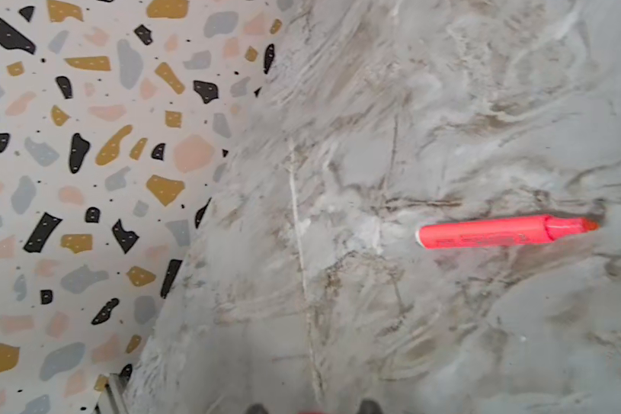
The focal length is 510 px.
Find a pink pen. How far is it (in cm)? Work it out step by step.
Location: (514, 231)
Edges: (417, 237), (598, 225)
Span in pixels = √((598 − 417)² + (237 − 225)²) = 181 px
True span ≈ 11.6 cm
Distance = focal length × true span ÷ span in pixels = 510 × 11.6 ÷ 181 = 32.7 cm
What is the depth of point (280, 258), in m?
0.517
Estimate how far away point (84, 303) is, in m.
0.714
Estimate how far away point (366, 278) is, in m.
0.406
